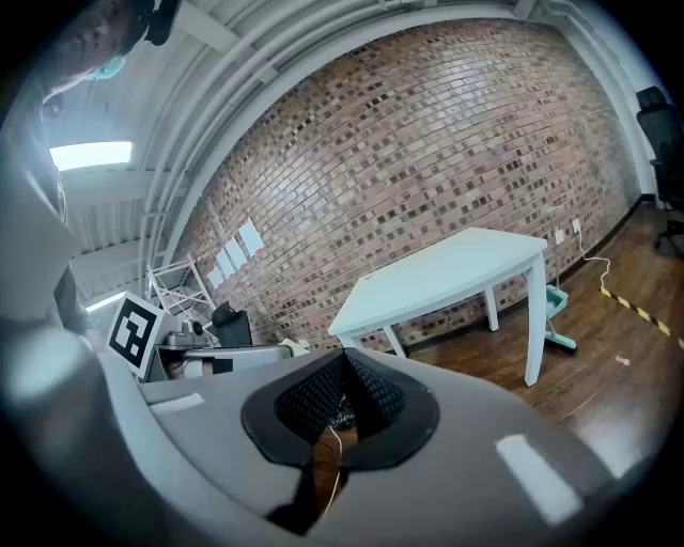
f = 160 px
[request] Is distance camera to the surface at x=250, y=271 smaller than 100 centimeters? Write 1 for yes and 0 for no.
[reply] 0
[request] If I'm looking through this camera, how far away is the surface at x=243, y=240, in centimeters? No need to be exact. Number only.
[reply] 136
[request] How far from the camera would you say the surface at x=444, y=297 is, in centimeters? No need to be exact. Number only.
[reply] 43
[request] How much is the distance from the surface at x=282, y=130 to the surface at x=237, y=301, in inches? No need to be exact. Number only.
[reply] 69
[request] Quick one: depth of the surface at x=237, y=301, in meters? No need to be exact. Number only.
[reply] 1.63
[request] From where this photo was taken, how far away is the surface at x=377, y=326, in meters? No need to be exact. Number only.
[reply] 0.54
